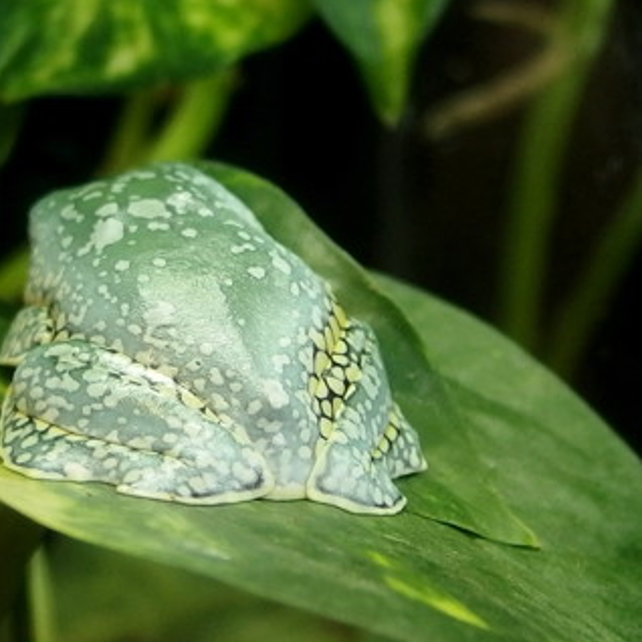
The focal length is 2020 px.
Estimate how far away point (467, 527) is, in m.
0.210
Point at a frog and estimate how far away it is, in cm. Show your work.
Pixel: (192, 356)
Endpoints: (31, 271), (422, 469)
Span in the image = √((422 − 31)² + (469 − 271)²) = 438 px
Real span ≈ 4.6 cm
Depth = focal length × real span / span in the image = 2020 × 4.6 / 438 = 21.2 cm
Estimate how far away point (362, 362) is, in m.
0.219
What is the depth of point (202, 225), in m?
0.224
